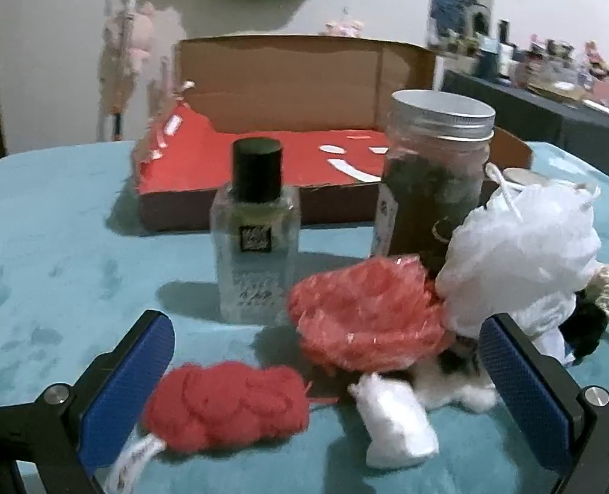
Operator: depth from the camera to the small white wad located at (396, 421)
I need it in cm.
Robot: 13.7
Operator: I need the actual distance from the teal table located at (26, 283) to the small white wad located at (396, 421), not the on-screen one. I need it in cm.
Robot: 25.7
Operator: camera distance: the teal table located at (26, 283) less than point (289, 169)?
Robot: yes
